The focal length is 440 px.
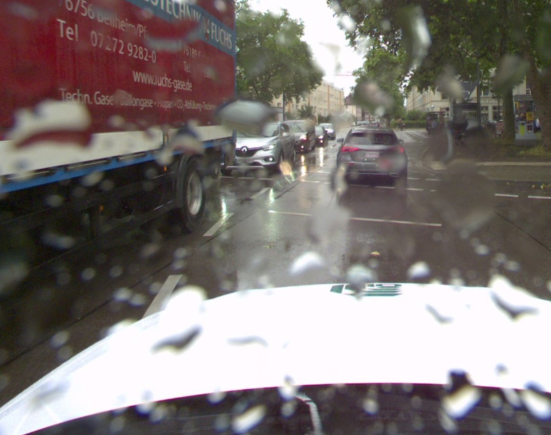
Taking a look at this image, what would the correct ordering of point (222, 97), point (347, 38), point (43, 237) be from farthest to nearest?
point (347, 38)
point (222, 97)
point (43, 237)

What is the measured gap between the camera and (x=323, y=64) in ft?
199

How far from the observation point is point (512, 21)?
1654 centimetres

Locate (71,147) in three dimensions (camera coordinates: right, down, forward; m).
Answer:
(-1.53, -0.56, 3.69)

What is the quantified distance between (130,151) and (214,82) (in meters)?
2.85

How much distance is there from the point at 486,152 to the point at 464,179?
378 inches

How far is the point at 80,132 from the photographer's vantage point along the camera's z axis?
12.1ft

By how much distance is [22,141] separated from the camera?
10.7 feet

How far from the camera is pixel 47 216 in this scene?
361 cm

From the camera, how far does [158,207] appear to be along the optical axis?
6.15 metres

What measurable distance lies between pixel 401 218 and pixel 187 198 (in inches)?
207

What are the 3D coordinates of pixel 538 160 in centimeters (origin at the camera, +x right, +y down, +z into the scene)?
(968, -190, 1458)

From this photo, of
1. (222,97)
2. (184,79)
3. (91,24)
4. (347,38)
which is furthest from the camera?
(347,38)

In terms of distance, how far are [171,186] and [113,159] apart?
1762mm

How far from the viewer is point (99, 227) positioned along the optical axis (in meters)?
4.20

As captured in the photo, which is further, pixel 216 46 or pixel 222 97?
pixel 222 97

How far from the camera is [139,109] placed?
473 centimetres

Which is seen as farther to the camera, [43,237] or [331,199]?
[331,199]

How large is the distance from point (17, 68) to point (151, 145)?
2.07 meters

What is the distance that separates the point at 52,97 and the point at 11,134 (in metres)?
0.41

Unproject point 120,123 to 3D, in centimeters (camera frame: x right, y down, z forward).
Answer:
(-143, -91, 438)

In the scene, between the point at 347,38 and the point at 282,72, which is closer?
the point at 347,38

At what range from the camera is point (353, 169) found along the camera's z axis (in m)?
10.00
